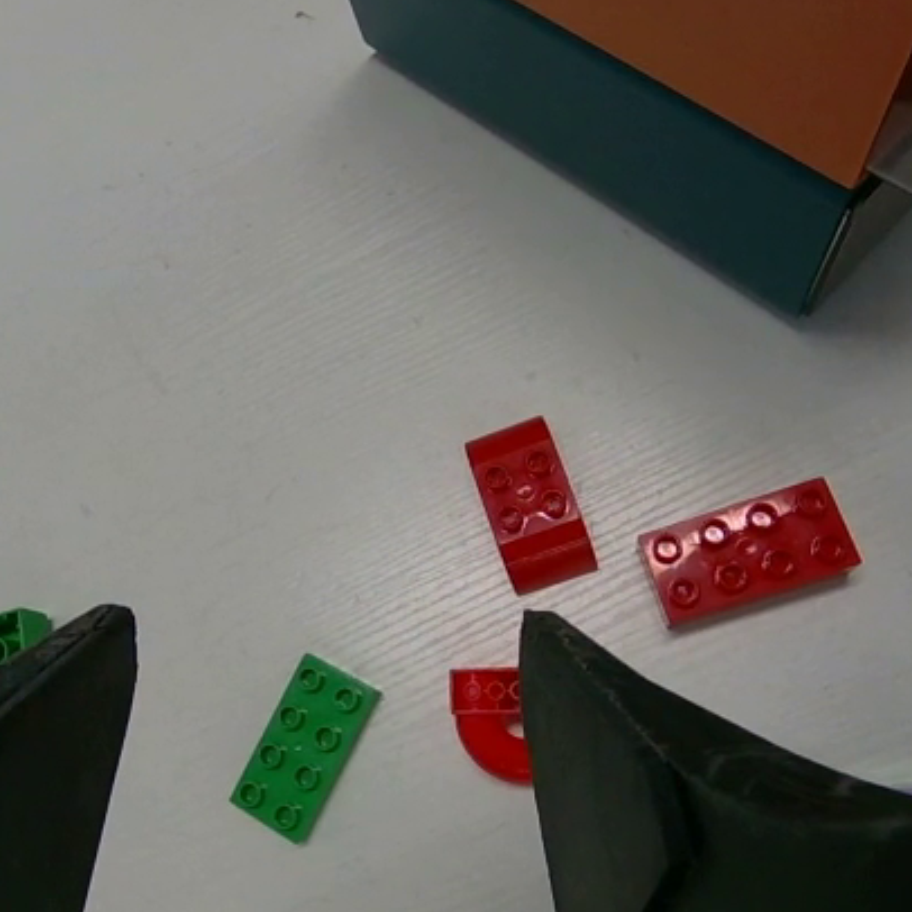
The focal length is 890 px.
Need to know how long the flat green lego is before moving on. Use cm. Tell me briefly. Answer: About 6.4cm, I think.
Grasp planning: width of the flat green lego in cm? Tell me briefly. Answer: Around 3.3cm, I'd say.
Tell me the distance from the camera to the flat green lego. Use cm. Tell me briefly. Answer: That's 33.1cm.
